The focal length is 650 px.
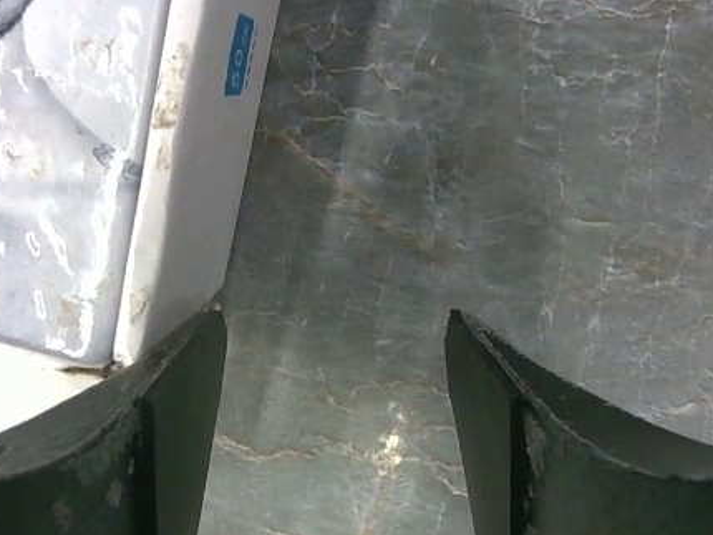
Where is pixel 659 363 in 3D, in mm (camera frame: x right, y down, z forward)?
(79, 25, 171)

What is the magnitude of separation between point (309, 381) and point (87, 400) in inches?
3.58

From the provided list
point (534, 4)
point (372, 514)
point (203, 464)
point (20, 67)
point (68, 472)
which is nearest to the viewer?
point (68, 472)

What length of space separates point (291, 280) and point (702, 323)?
10.7 centimetres

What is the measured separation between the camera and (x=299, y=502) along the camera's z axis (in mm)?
191

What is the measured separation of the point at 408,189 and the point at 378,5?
45 millimetres

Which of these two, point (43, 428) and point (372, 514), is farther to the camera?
point (372, 514)

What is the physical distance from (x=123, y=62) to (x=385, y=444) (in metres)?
0.125

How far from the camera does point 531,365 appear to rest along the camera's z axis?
4.33 inches

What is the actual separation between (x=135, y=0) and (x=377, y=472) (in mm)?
139

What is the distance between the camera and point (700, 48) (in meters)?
0.150

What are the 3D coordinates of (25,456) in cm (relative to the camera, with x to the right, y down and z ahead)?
(-3.7, 2.1, 7.2)

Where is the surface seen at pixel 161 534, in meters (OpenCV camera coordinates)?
(-0.030, 0.040, 0.099)

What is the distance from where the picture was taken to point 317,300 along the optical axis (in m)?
0.174

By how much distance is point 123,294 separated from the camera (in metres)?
0.113

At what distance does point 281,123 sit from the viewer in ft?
0.533

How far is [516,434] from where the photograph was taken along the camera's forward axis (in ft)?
0.306

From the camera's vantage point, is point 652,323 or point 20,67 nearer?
point 20,67

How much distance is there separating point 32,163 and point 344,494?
127 millimetres

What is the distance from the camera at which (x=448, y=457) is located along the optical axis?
18.3 cm

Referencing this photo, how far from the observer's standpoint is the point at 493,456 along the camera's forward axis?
0.351 ft

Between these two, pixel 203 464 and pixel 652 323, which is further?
pixel 652 323

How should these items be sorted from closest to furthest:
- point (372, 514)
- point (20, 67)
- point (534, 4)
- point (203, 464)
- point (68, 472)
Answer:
point (68, 472) < point (20, 67) < point (203, 464) < point (534, 4) < point (372, 514)
